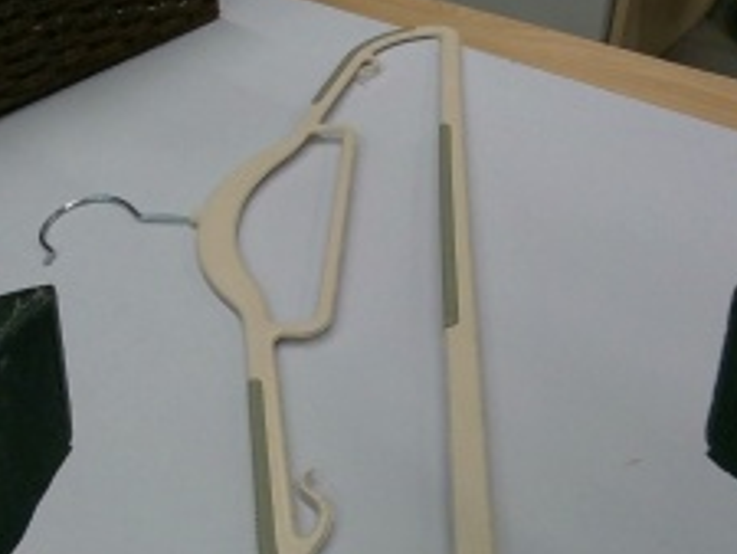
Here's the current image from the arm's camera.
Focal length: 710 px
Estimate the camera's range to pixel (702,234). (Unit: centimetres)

32.7 cm.

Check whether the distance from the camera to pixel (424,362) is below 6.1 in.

No.

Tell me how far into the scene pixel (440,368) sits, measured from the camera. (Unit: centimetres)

27.5 cm.

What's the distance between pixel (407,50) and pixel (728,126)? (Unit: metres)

0.199 m.

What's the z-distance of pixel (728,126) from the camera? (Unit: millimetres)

424 mm.

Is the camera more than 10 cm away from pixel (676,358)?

Yes.

